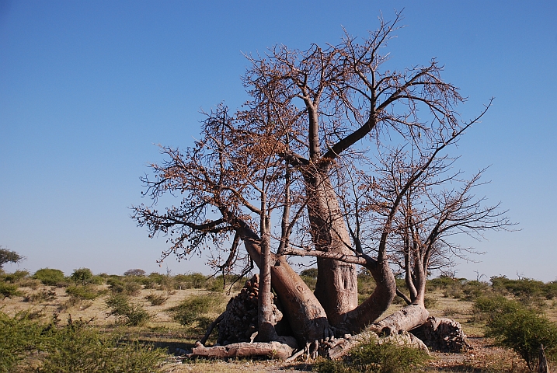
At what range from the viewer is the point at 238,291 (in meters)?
23.8

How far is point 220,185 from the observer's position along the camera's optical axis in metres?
8.27

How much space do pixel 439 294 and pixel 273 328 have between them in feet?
63.3

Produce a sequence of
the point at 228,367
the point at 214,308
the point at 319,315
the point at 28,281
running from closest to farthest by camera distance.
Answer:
the point at 228,367, the point at 319,315, the point at 214,308, the point at 28,281

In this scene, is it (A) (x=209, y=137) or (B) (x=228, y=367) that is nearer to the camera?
(B) (x=228, y=367)

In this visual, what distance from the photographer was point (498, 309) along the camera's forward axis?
15.6 m

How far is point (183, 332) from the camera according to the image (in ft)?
40.9

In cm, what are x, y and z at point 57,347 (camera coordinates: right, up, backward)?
(-221, -161, -482)

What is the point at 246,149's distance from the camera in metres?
8.29

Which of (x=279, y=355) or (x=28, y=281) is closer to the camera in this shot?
(x=279, y=355)

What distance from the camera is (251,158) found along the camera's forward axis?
834 centimetres

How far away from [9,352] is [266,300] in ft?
13.7

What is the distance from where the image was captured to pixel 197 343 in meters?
7.81

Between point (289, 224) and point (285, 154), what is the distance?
1441mm

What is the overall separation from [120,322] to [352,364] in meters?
8.82

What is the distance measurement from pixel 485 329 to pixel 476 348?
13.0 feet

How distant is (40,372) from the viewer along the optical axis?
15.2ft

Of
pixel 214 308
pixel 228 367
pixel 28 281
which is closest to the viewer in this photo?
pixel 228 367

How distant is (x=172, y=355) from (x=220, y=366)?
1.32m

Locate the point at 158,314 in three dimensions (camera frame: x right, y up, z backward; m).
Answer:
(-4.08, -4.36, -16.44)

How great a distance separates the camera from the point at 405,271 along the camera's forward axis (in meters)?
9.27

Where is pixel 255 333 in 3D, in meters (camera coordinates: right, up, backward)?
(-0.38, -2.51, -8.23)

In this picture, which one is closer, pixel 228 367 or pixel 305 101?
pixel 228 367
